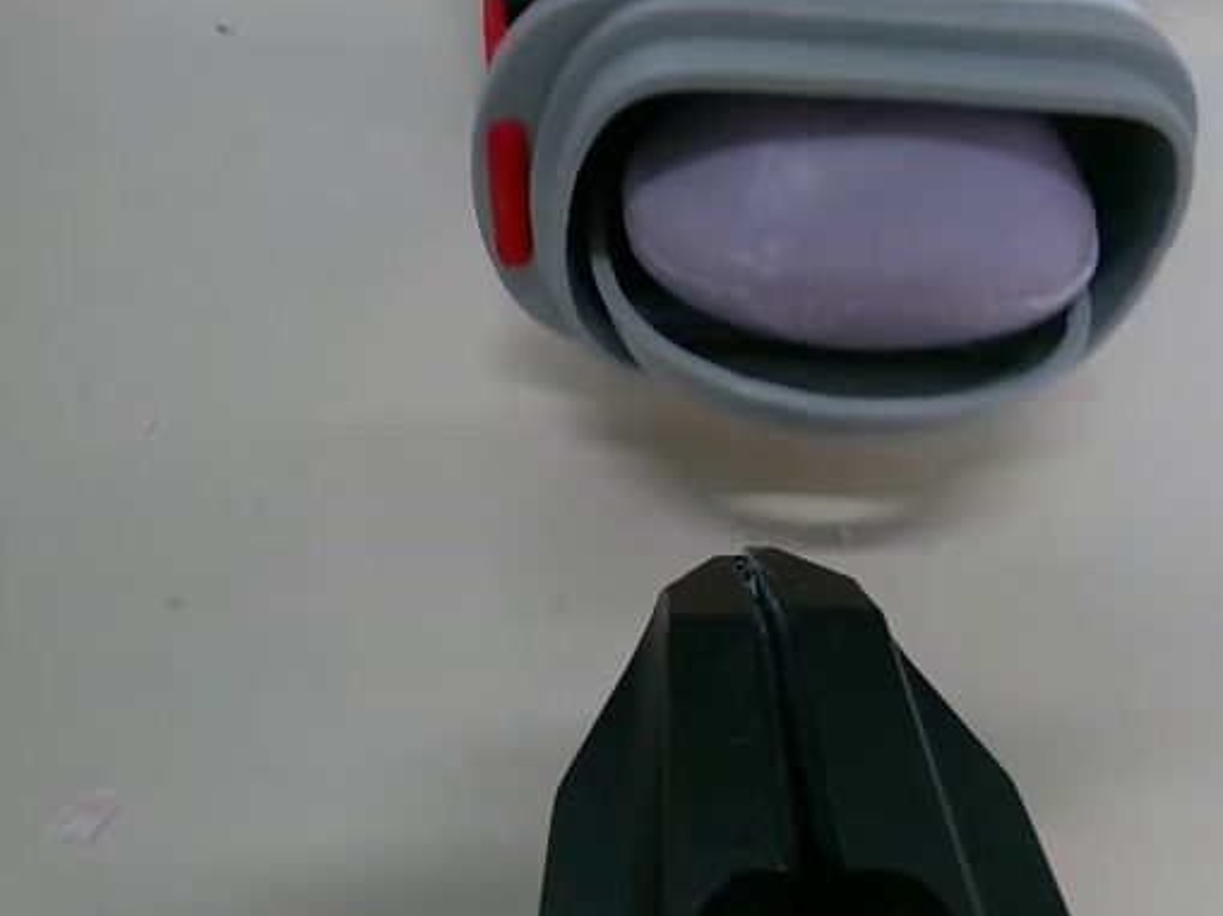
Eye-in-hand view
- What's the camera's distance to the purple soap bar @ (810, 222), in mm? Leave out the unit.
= 89
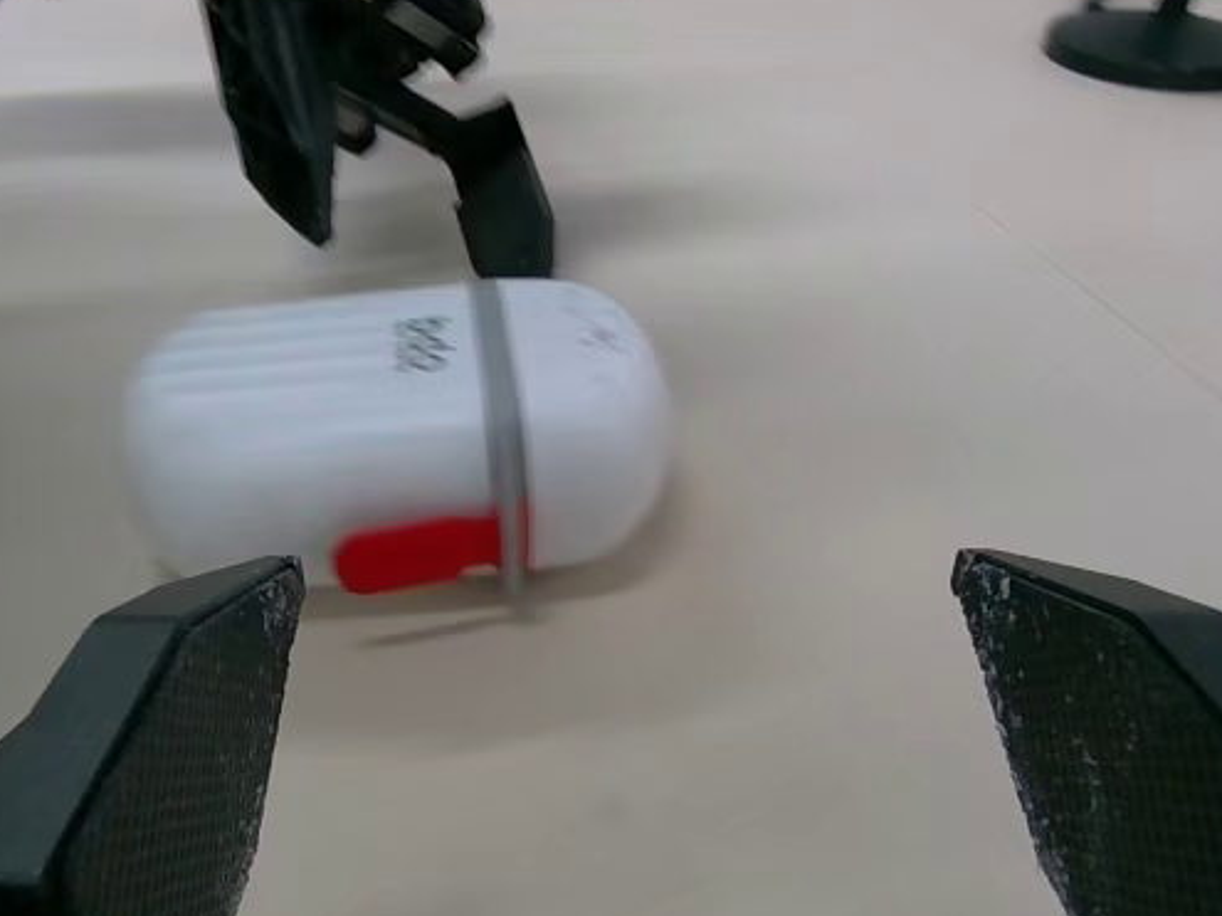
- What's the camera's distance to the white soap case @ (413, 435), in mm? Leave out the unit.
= 177
